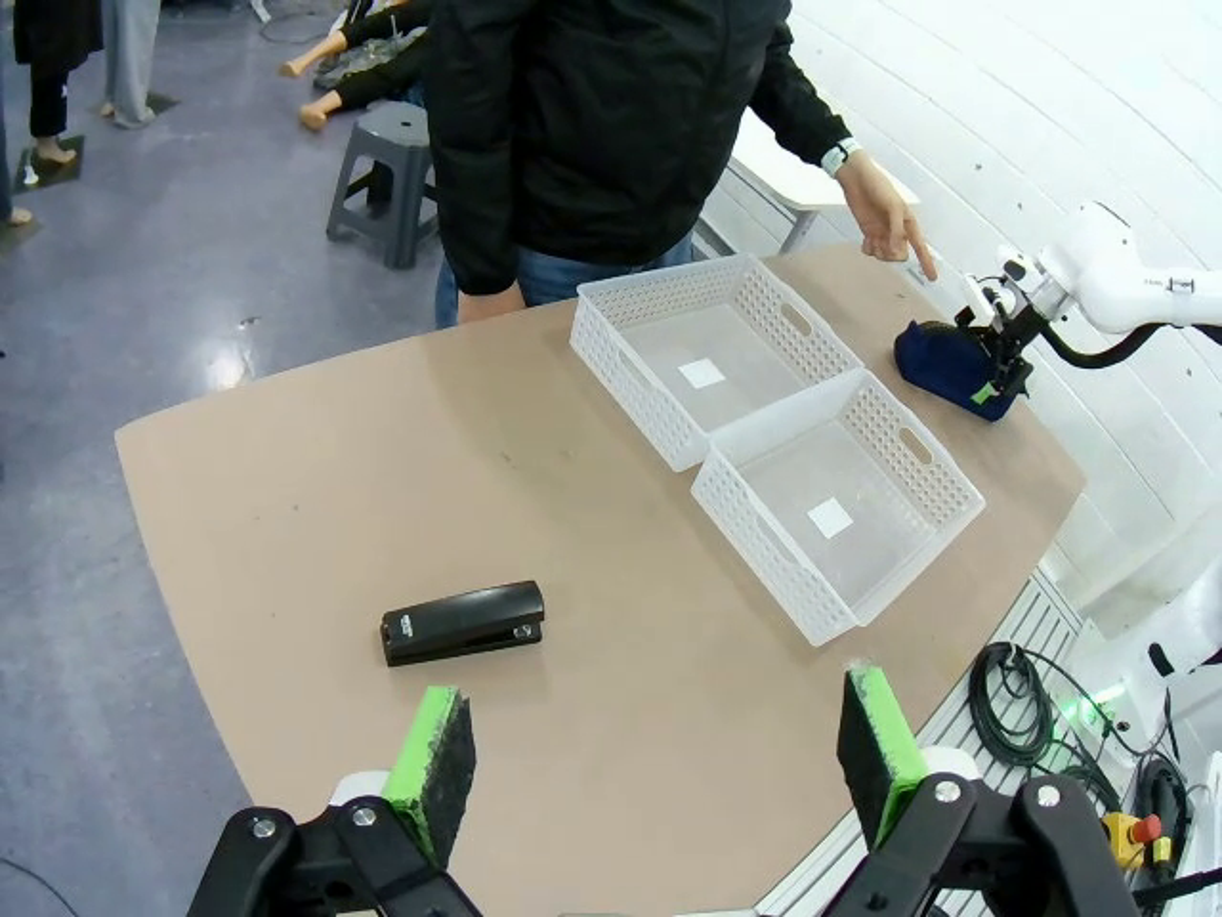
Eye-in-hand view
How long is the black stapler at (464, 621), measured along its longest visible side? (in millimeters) 117
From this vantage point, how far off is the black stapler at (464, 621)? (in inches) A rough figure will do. 18
